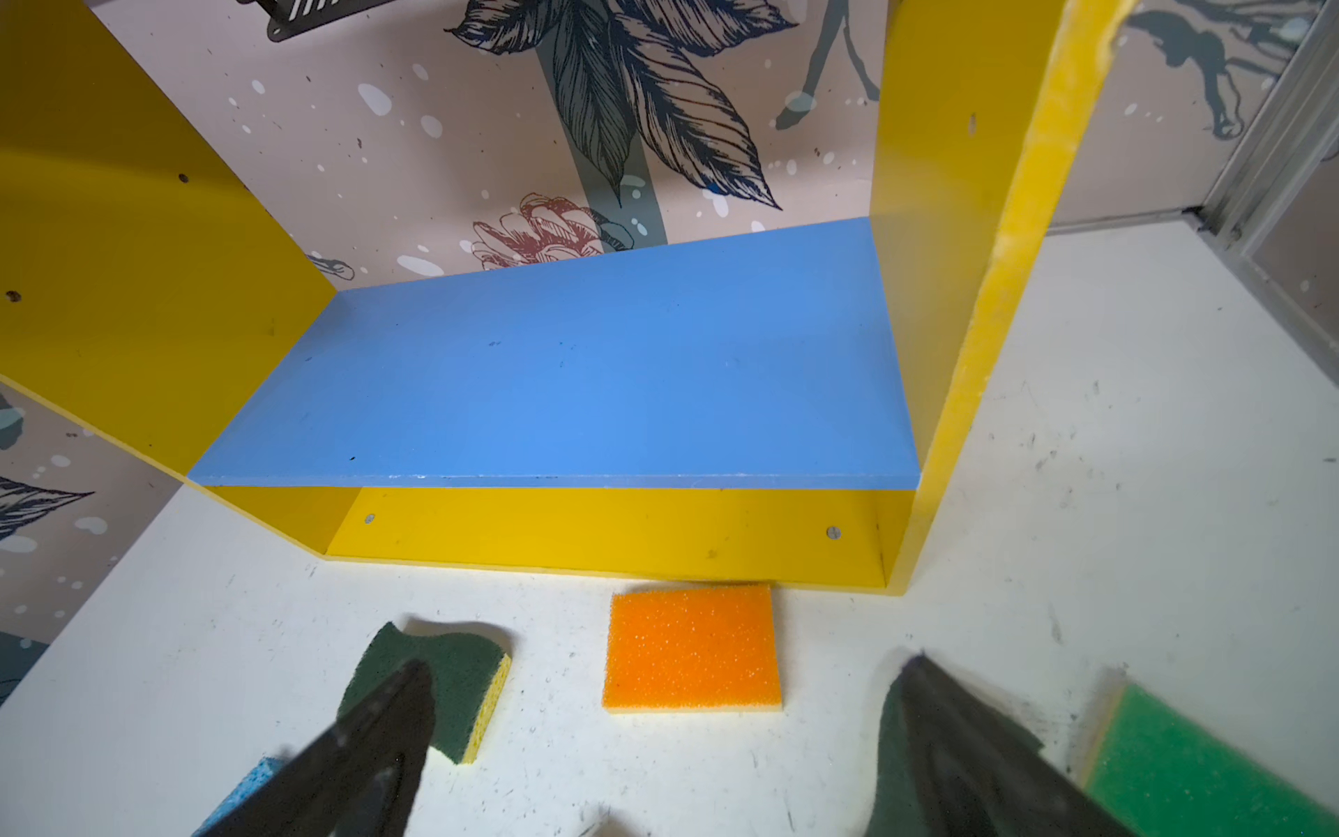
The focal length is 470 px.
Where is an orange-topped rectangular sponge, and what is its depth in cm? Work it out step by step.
Location: (690, 640)
Opposite edges: (608, 649), (775, 647)
Span in pixels = sqrt((775 - 608)^2 + (649 - 647)^2) = 167 px
Physical span ≈ 11.2 cm
Depth = focal length * physical span / span in pixels = 470 * 11.2 / 167 = 31.5 cm
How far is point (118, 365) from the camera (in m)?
0.313
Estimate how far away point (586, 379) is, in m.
0.305
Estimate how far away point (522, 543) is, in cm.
40.0
